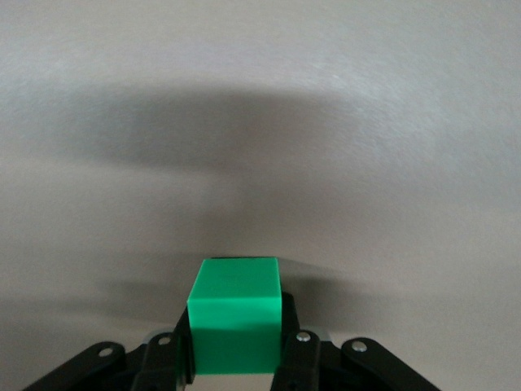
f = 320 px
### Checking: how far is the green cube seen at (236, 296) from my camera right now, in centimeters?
11.7cm, roughly.

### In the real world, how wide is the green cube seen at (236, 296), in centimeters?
That'd be about 3.4cm.

